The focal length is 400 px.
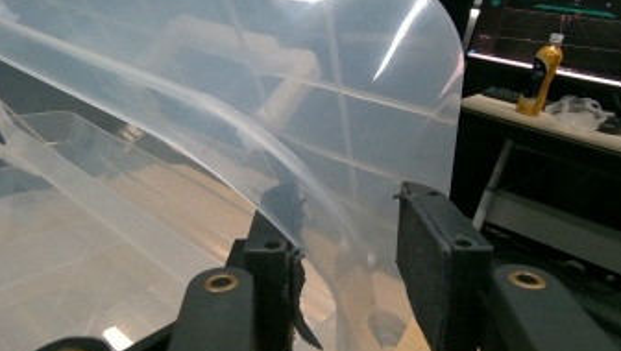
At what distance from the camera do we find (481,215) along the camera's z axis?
1.55m

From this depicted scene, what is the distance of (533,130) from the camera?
38.27 inches

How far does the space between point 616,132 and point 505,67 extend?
0.48 meters

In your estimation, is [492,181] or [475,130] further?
[492,181]

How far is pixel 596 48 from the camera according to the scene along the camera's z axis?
127.7cm

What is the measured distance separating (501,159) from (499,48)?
15.57 inches

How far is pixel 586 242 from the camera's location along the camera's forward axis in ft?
4.63

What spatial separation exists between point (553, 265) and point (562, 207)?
0.967 ft

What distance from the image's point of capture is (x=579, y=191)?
1605 mm

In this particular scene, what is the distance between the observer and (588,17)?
126.5 cm

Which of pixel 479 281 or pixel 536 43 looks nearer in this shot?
pixel 479 281

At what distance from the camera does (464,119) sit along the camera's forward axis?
1.04 metres

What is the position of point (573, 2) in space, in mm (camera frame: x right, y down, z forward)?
(839, -550, 1277)

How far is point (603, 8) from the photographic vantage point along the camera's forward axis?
4.073ft

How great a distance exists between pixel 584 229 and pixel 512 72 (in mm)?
617

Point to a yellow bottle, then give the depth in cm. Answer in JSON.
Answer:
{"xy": [542, 74], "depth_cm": 112.5}

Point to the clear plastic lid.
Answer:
(204, 104)

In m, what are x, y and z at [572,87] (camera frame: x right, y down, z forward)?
(0.872, -0.292, 1.328)
